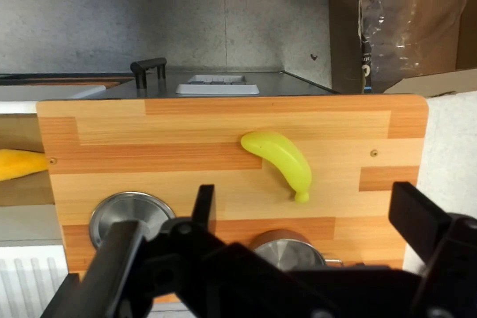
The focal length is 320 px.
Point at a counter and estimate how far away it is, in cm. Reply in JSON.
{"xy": [112, 185], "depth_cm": 34.6}
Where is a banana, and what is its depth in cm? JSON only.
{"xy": [287, 160], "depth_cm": 33.2}
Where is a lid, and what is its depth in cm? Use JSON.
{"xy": [132, 209], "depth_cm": 35.6}
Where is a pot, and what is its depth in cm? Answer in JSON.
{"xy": [289, 253], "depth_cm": 37.0}
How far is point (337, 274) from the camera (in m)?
0.094
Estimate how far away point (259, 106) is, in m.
0.332
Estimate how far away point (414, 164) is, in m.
0.360
